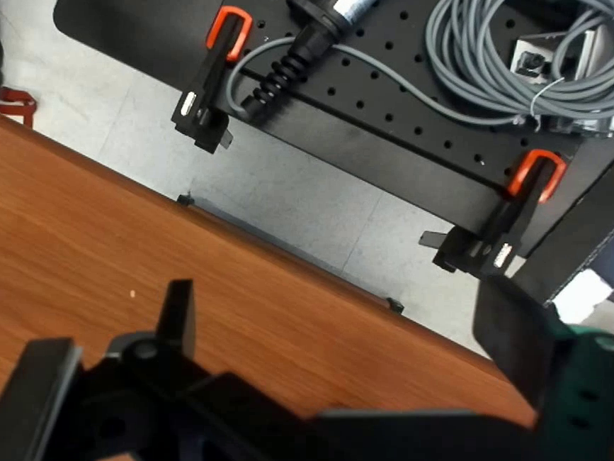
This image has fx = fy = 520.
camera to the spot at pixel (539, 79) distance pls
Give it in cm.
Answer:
43.3
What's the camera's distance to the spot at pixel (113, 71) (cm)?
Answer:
118.2
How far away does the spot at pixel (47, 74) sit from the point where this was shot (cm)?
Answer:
118.1
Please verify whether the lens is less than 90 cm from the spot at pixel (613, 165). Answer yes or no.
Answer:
Yes
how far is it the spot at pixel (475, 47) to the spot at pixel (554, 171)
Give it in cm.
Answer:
11.7
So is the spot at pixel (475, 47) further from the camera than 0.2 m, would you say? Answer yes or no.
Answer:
Yes
